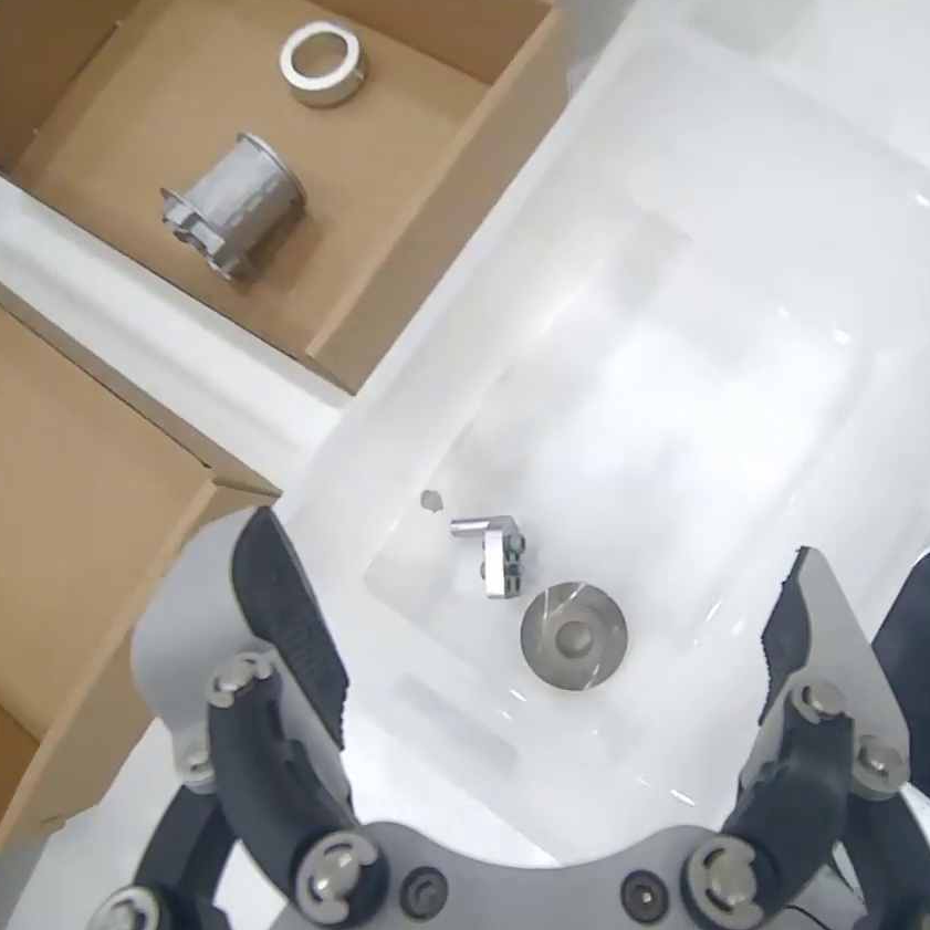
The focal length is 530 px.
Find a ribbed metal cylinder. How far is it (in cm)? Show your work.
Pixel: (234, 205)
Edges: (193, 246), (274, 152)
Span in pixels = √((274 − 193)² + (246 − 152)²) = 124 px
Actual span ≈ 6.3 cm
Depth = focal length × actual span ÷ span in pixels = 530 × 6.3 ÷ 124 = 26.9 cm
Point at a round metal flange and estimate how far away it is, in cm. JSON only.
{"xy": [574, 637], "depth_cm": 27.0}
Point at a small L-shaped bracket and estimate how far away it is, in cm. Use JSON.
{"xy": [497, 558], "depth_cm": 26.5}
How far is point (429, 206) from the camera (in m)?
0.236
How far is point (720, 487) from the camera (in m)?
0.285
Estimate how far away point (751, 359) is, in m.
0.287
